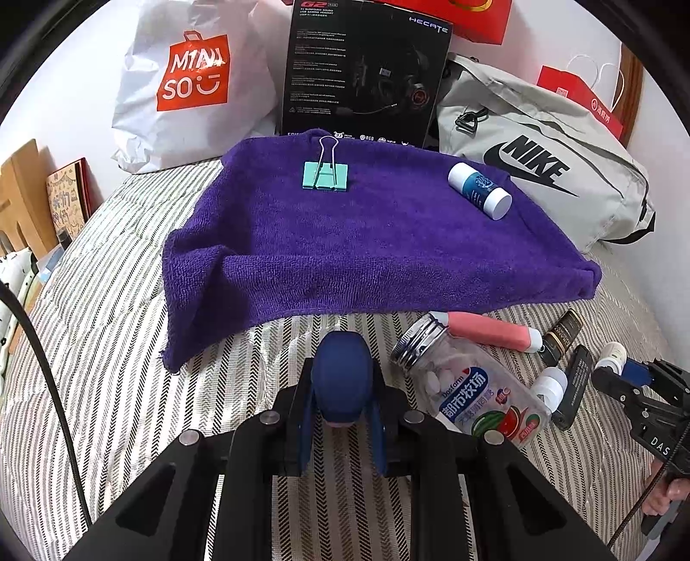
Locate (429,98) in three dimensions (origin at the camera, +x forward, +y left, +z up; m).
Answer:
(0.275, -0.122, 0.279)

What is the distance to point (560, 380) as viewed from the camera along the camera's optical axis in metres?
0.110

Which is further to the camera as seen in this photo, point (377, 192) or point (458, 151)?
point (458, 151)

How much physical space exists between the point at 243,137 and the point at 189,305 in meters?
0.279

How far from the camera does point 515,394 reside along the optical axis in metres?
0.090

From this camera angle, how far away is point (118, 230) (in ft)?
0.597

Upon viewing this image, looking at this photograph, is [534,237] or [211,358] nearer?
[211,358]

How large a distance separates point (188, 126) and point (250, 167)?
114 millimetres

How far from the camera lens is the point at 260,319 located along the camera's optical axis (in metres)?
0.138

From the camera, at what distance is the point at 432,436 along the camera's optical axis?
0.209 ft

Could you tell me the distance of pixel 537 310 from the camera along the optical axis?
174mm

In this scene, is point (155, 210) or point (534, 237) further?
point (534, 237)

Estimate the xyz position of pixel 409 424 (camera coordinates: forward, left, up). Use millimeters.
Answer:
(70, -20, -37)

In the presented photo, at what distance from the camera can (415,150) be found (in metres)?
0.268

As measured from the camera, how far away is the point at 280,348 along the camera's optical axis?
0.438ft

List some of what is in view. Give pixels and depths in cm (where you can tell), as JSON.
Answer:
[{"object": "purple towel", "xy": [367, 241], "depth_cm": 18.9}, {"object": "black headset box", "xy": [367, 73], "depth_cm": 24.8}, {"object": "mint binder clip", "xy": [326, 174], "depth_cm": 22.8}, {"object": "white Miniso bag", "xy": [190, 82]}, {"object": "blue-and-white bottle", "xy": [478, 190], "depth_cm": 24.1}]

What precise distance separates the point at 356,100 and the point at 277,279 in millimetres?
304

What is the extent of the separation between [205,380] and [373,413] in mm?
85
